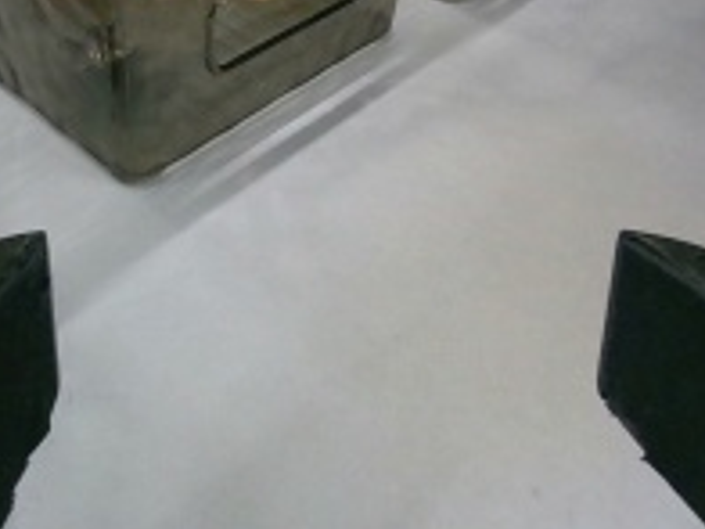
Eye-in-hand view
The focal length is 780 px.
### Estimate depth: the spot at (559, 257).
26.9 cm

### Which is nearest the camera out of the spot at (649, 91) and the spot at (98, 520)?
the spot at (98, 520)

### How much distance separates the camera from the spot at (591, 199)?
29.1 cm

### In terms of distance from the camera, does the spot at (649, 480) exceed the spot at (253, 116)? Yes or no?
no

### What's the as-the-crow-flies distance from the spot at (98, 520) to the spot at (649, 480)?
14.4 cm

